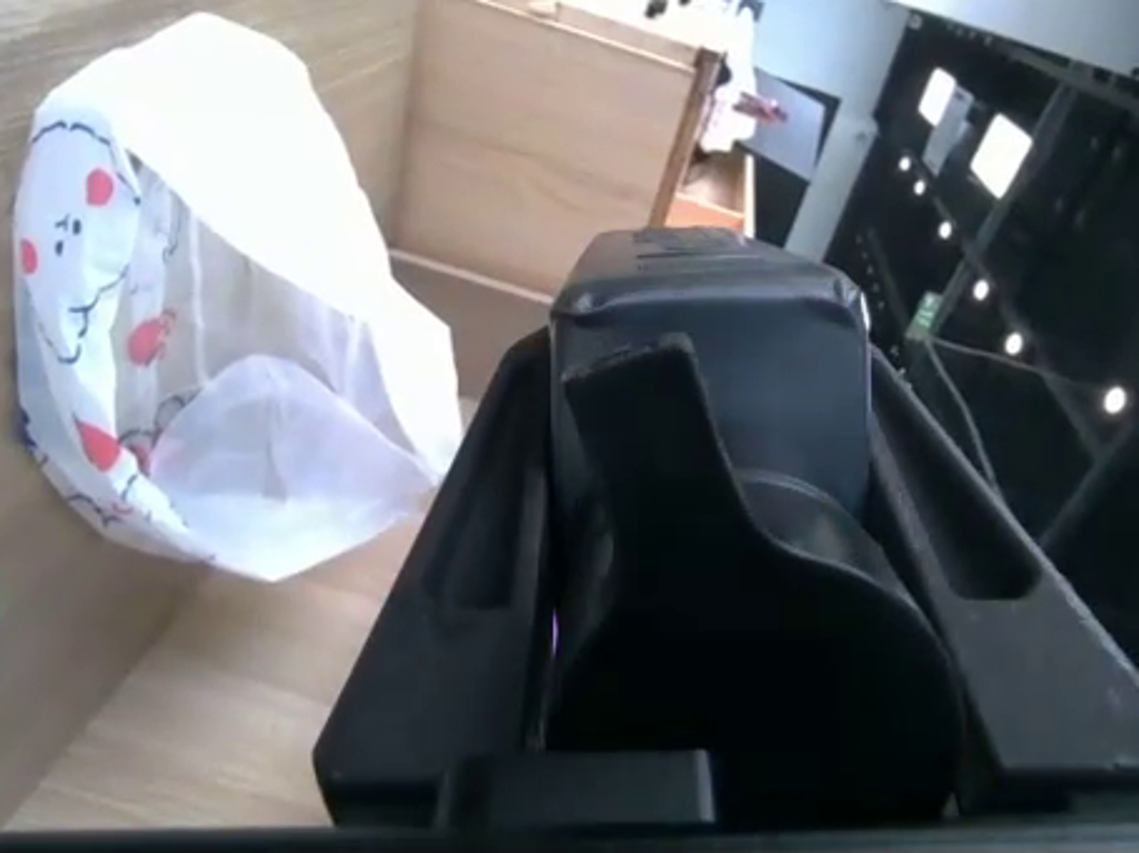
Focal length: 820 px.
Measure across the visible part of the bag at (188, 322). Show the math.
Actual size ≈ 19.1 cm
Edges: (22, 413), (374, 222)
Apparent size = sqrt((374 - 22)^2 + (413 - 222)^2) = 400 px
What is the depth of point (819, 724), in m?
0.070
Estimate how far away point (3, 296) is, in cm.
34.1
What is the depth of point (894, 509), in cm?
8.8
